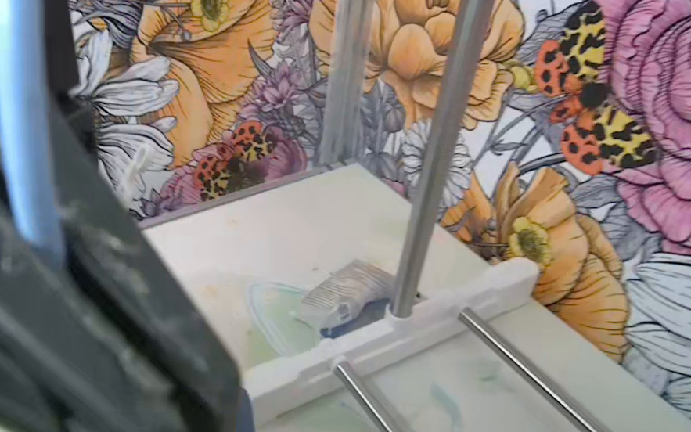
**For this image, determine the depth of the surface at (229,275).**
653 millimetres

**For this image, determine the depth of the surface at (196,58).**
714 millimetres

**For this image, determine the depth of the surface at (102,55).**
624 millimetres

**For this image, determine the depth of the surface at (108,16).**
605 millimetres

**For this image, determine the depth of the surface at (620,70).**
584 millimetres

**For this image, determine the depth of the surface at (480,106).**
723 millimetres

